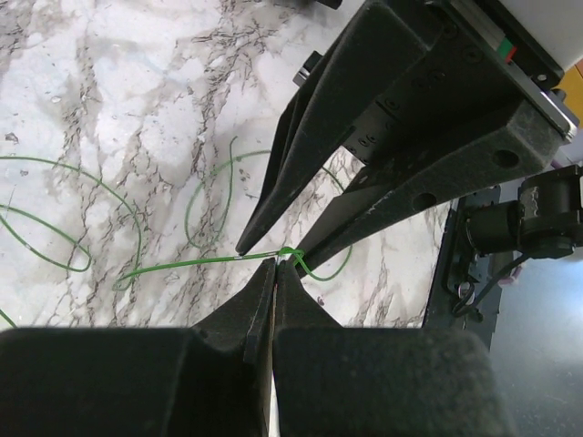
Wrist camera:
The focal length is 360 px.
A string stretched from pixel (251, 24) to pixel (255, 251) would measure 233 mm.
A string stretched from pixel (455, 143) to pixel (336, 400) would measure 109 mm.
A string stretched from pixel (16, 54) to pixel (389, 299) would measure 391 mm.
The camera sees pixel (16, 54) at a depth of 253 mm.
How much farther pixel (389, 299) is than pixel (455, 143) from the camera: 274 mm.
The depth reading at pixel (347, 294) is 364 mm.
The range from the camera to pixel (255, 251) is 321 mm.
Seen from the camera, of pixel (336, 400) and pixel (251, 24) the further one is pixel (251, 24).
